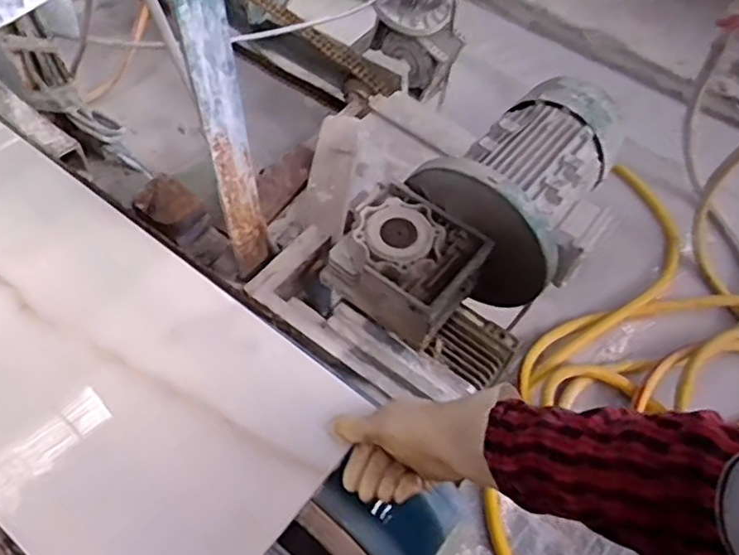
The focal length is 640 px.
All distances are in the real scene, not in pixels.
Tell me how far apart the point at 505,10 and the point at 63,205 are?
1933 millimetres

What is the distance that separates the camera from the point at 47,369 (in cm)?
64.6

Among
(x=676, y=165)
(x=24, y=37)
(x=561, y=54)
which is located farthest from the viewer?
(x=561, y=54)

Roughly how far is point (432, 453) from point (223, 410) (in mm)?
215

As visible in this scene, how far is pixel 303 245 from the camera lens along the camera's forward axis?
2.657 ft

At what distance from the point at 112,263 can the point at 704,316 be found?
1.40 metres

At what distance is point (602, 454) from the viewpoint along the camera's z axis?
0.44 metres

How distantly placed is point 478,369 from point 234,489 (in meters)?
0.32

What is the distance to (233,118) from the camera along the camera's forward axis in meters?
0.63

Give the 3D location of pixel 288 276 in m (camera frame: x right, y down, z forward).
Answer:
(-0.100, -0.001, 0.787)

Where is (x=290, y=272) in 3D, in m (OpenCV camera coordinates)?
(-0.097, -0.007, 0.792)

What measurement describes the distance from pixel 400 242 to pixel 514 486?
279 mm

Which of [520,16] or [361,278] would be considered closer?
[361,278]

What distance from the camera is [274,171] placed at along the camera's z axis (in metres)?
1.04

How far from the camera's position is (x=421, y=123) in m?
1.28

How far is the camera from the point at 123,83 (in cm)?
179.6

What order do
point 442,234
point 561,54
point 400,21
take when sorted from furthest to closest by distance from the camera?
1. point 561,54
2. point 400,21
3. point 442,234

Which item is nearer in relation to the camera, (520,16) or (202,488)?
(202,488)

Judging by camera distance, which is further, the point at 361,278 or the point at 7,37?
the point at 7,37

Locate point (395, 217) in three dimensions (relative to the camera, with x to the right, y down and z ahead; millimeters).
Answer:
(28, -64, 693)

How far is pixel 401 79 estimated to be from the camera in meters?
1.52

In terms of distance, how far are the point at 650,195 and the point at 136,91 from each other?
4.881 feet

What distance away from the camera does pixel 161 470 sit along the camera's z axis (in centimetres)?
61.0
